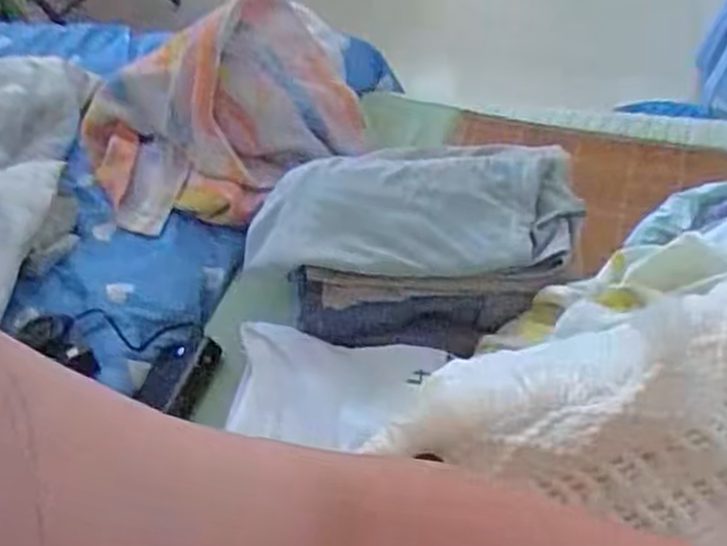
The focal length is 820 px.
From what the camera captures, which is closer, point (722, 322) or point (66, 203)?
point (722, 322)

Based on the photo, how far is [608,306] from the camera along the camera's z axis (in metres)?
0.622

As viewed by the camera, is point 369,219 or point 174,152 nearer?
point 369,219

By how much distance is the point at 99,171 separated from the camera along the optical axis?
1031 millimetres

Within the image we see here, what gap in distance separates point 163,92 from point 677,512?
82.1 cm

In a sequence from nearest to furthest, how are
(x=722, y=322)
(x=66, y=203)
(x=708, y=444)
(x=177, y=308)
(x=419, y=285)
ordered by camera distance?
(x=708, y=444) → (x=722, y=322) → (x=419, y=285) → (x=177, y=308) → (x=66, y=203)

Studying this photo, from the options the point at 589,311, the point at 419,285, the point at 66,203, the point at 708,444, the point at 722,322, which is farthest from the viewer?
the point at 66,203

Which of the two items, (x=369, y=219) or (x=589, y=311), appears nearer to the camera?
(x=589, y=311)

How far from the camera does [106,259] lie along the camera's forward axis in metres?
0.980

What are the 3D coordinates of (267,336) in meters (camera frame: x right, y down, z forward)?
(-0.092, 0.061, 0.791)

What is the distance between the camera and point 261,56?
969 mm

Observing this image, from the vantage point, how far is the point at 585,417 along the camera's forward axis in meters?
0.416

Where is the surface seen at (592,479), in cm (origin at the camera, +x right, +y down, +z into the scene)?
(11.8, 10.6, 41.9)

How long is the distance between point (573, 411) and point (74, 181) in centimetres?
79.2

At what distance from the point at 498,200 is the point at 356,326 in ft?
0.600

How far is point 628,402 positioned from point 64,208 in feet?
2.646

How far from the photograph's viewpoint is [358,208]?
0.772 meters

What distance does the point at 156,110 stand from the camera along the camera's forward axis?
1.038m

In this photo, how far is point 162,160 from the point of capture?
103.1 cm

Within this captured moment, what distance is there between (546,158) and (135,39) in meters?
0.828

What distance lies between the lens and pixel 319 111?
100.4cm

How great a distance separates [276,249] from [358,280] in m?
0.084

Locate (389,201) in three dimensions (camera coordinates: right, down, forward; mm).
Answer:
(25, -67, 774)
